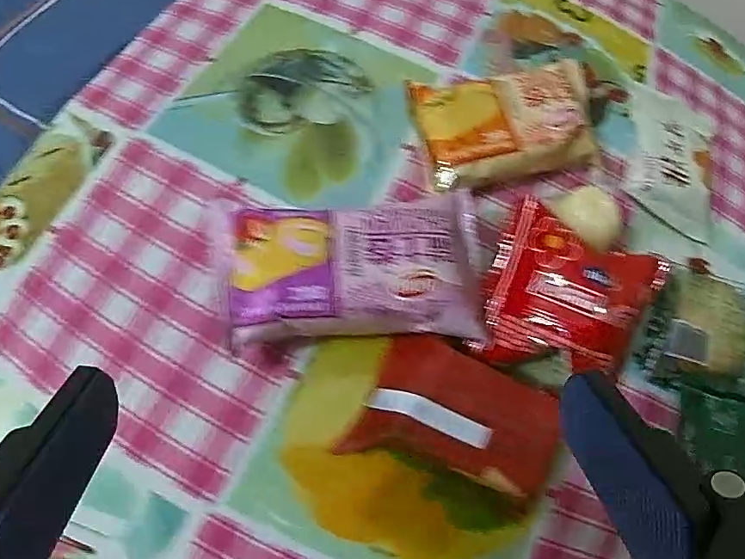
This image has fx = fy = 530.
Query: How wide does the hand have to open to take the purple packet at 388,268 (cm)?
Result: about 4.6 cm
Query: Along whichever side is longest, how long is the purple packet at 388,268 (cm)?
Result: about 9.7 cm
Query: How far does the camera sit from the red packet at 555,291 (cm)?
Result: about 18.7 cm
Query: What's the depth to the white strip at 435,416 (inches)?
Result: about 6.9 in
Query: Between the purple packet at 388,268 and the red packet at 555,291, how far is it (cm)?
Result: about 6.5 cm
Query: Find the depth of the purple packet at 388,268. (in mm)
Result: about 190 mm
